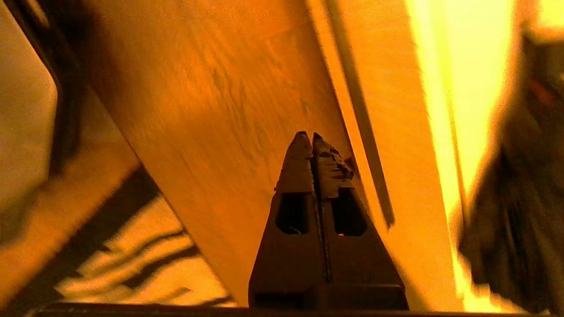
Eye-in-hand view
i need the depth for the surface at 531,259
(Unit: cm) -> The distance between the lens and the surface at 531,259 is 25.7 centimeters.
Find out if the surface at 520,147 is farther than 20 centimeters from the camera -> yes
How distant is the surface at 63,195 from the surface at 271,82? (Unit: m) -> As the crow flies, the surface at 271,82 to the surface at 63,195 is 0.517 meters.
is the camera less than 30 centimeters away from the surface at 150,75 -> no
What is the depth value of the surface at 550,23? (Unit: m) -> The camera sees the surface at 550,23 at a depth of 0.226 meters.
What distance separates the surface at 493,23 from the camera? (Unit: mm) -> The distance between the lens and the surface at 493,23 is 226 millimeters.
